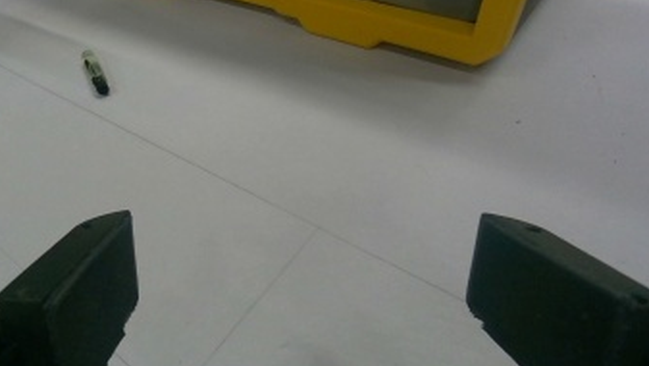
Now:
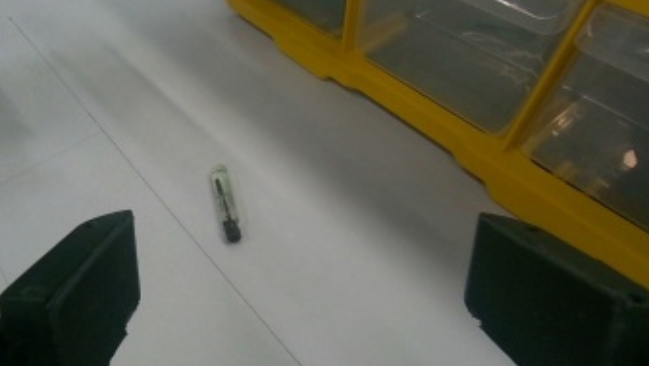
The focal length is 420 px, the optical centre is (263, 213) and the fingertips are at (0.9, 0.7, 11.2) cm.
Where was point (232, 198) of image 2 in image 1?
[98, 67]
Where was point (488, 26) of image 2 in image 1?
out of view
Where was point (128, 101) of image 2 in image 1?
[6, 37]
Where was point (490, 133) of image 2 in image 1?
out of view
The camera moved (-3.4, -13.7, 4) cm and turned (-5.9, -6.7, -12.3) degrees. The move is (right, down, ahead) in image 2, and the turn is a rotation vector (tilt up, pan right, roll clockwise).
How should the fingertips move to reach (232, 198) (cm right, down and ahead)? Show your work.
Match in image 1: (98, 67)
Lens distortion: small
With the camera's turn undone = (98, 67) rotated by (5.9, 6.7, 12.3) degrees = (185, -5)
Shift in y = -5 - 198 = -203 px
Pixels from centre = -5 - 213 = -218 px
Depth = (focal length * move down - pixels from centre * move ahead) / shift = (420 * (-13.7) - (-218) * 4) / (-203) = (-5754 - (-872)) / (-203) = -4882 / (-203) = 24.0 cm
Right of the camera = (x - centre x) * depth / focal length = (232 - 263) * 24.0 / 420 = -1.8 cm
Down from the camera = (y - centre y) * depth / focal length = (198 - 213) * 24.0 / 420 = -0.9 cm
Offset = (right, down, depth) - fingertips = (-1.8, -0.9, 24.0) - (0.9, 0.7, 11.2) = (-2.7, -1.6, 12.8) cm
Would closing now pinch that exact spot? no
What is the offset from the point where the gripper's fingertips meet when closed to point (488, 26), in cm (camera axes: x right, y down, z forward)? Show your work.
Match in image 1: out of view, so can't triangulate
Depth ≈ 20.4 cm
Right of the camera = (x - centre x) * depth / focal length = (488 - 263) * 20.4 / 420 = 10.9 cm
Down from the camera = (y - centre y) * depth / focal length = (26 - 213) * 20.4 / 420 = -9.1 cm
Offset = (right, down, depth) - fingertips = (10.9, -9.1, 20.4) - (0.9, 0.7, 11.2) = (10.0, -9.8, 9.2) cm
Would closing now pinch that exact spot? no
